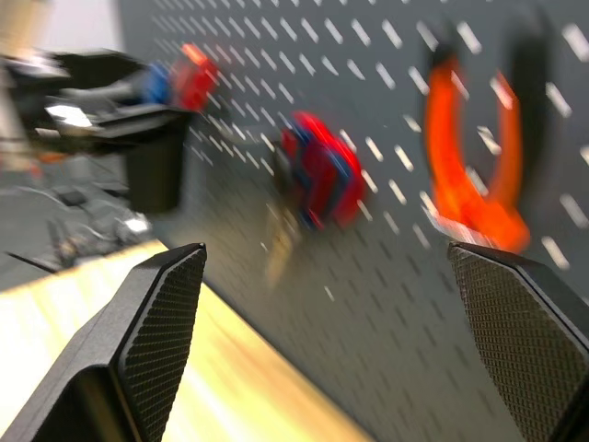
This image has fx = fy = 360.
Please give distance of the spot at column 81, row 275 from the spot at column 225, row 309. In centimeters, please.
Answer: 26.7 cm
What depth would a depth sensor at the camera report for the spot at column 225, row 309 (centimeters)?
Answer: 51.6 cm
Which has more distance from the camera: the spot at column 81, row 275 or the spot at column 539, row 416?
Answer: the spot at column 81, row 275
What distance separates the spot at column 571, row 393 from the camera (centimeters)?
Answer: 6.1 cm
Give the depth of the spot at column 382, row 347 relative to the camera. In centimeters, please.
Answer: 29.3 cm
Going by depth from the camera, is the spot at column 392, row 168 the nearer one relative to the spot at column 40, row 325? Write 1 for yes and 0 for no.
Answer: 1
